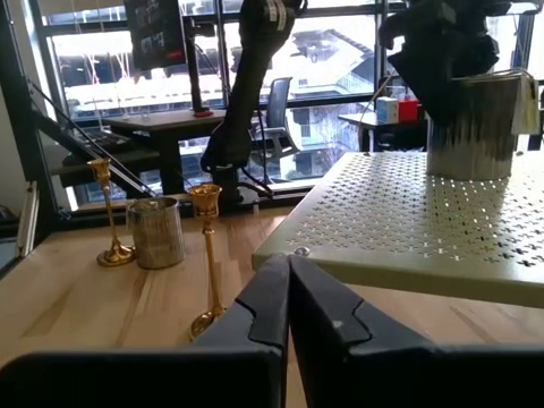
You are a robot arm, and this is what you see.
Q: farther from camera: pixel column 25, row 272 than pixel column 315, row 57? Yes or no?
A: No
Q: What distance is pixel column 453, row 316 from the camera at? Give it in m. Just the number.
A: 0.40
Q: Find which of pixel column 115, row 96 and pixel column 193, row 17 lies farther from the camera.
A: pixel column 115, row 96
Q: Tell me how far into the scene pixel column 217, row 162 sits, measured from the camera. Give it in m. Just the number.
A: 0.72
